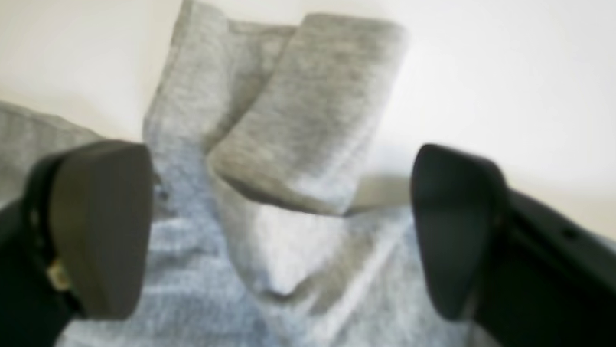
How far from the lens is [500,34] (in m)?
0.196

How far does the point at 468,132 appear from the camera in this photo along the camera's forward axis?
0.190 meters

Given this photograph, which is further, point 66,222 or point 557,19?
point 557,19

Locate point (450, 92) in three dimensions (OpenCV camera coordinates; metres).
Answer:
(0.063, -0.036, 0.194)

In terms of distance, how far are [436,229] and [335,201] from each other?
3.63 inches

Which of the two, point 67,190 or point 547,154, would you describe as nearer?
point 67,190

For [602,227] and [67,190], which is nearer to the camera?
[67,190]

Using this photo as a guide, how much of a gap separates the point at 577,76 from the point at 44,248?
0.685 ft

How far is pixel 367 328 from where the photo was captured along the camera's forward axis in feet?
0.578

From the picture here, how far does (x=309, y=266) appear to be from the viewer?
0.174 metres

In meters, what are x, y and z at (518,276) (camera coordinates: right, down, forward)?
(0.035, 0.017, 0.072)

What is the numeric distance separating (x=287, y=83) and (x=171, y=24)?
0.072 m

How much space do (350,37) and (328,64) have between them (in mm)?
15

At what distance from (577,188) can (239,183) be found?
14.2cm

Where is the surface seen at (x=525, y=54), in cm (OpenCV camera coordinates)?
(9.5, -5.2, 19.4)

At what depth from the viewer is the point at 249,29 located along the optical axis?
0.209 m

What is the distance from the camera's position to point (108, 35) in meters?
0.217

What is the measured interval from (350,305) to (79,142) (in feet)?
0.512

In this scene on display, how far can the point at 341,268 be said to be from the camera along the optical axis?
17.9 cm

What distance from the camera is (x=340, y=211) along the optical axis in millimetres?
186

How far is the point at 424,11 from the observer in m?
0.202
